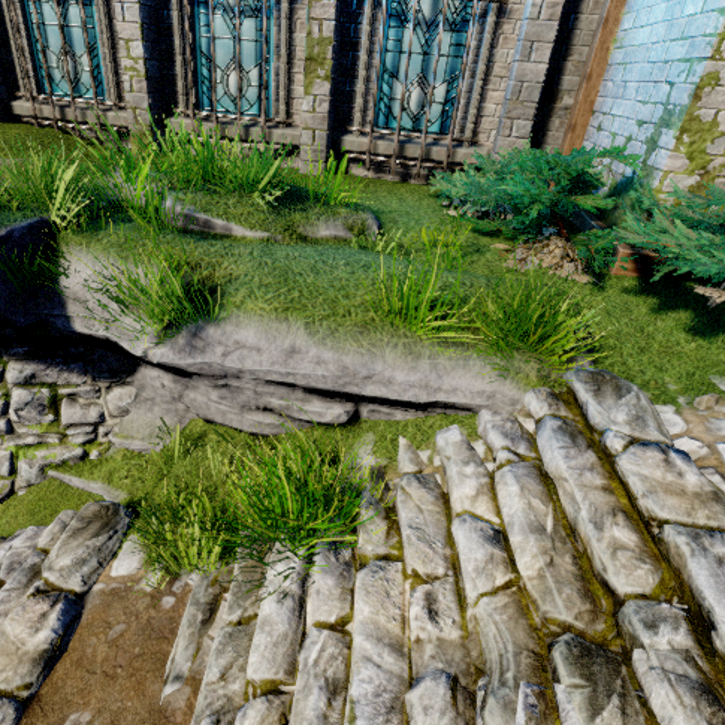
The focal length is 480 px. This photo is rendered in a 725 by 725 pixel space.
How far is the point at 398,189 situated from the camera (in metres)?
7.46

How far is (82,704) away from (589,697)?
3191 millimetres

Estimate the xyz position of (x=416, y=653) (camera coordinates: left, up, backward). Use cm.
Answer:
(-29, -167, -292)

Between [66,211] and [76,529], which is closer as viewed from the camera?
[76,529]

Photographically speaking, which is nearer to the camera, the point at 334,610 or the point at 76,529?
the point at 334,610

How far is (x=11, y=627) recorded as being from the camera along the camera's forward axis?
3597 millimetres

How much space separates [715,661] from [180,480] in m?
4.24

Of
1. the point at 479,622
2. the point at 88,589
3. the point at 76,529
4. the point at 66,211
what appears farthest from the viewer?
the point at 66,211

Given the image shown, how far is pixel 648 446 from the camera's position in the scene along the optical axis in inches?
131

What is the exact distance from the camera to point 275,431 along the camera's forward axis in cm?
478

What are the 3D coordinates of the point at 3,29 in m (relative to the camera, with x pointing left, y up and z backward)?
(6.12, 5.68, -7.31)

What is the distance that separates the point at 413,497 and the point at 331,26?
6491 mm

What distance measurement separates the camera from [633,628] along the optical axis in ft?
8.16

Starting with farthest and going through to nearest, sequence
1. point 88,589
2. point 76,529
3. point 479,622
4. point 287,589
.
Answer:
1. point 76,529
2. point 88,589
3. point 287,589
4. point 479,622

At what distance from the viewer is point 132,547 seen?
14.0 ft

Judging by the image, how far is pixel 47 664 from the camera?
346 centimetres

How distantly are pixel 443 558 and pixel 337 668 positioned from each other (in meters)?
0.94

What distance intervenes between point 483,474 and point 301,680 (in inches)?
72.7

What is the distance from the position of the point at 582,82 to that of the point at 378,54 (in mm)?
2926

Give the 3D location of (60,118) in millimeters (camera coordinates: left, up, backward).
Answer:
(5392, 4348, -7838)

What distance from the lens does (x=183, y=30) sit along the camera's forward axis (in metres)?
7.05

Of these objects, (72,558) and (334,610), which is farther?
(72,558)

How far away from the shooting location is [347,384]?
405 cm
